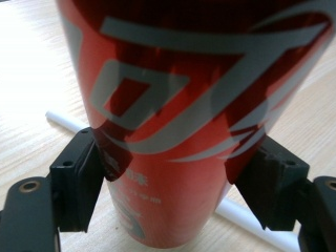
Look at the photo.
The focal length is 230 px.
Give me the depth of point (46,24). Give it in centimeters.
31.1 cm

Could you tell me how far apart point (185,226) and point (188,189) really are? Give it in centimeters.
3.0 cm

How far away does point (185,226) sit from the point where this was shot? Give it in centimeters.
9.2 cm

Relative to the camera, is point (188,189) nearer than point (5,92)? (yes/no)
yes

